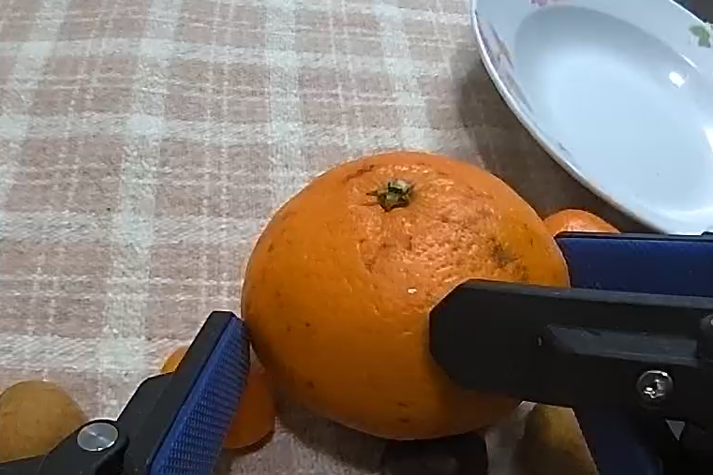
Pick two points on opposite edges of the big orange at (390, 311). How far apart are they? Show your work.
Physical size ≈ 6.1 cm
Opposite edges: (342, 426), (455, 159)
Apparent size = √((455 − 342)² + (426 − 159)²) = 290 px
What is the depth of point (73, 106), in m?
0.17
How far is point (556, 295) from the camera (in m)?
0.08
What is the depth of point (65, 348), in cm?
12.5
